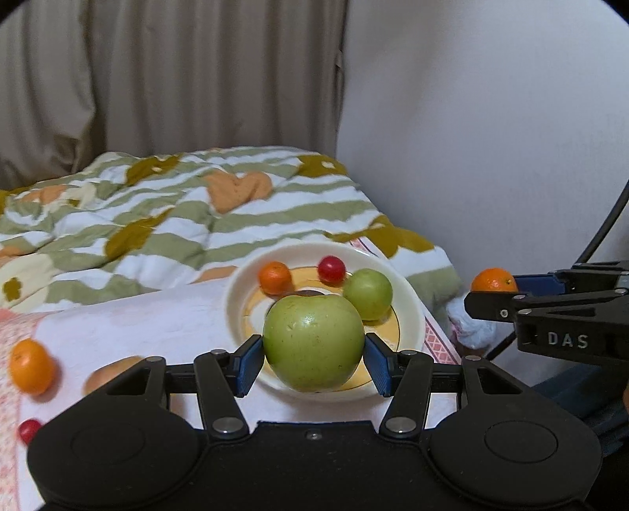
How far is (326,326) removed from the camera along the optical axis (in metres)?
0.128

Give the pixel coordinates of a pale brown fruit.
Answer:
(113, 371)

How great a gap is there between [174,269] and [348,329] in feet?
1.745

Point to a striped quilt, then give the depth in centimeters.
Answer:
(176, 212), 67.7 centimeters

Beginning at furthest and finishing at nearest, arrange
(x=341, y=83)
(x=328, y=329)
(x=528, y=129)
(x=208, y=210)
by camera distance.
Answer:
(x=341, y=83) > (x=208, y=210) > (x=528, y=129) > (x=328, y=329)

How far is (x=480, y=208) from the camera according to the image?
2.229ft

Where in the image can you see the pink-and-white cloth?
[157, 321]

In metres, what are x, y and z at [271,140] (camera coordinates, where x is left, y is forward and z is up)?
(0.215, 1.353, 0.667)

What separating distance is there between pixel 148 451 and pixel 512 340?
0.598 metres

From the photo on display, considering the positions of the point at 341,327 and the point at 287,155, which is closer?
the point at 341,327

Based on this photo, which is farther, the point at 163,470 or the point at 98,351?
the point at 98,351

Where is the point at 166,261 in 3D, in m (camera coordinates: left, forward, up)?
(0.308, 0.555, 0.027)

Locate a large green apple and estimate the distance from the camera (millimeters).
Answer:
[313, 342], 125 millimeters

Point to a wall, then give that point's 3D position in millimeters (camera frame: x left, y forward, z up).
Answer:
[491, 137], at (-444, 581, 343)

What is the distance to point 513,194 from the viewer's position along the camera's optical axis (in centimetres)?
57.3

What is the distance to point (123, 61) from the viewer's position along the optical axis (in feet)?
2.501

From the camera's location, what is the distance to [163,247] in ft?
1.873

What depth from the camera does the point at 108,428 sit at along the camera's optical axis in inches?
1.96

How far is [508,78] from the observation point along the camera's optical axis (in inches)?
18.30

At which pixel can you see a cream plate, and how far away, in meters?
(236, 298), 0.288 meters

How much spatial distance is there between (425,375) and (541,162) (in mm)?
670

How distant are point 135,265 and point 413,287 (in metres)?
0.555

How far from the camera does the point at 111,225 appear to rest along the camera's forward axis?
661 millimetres
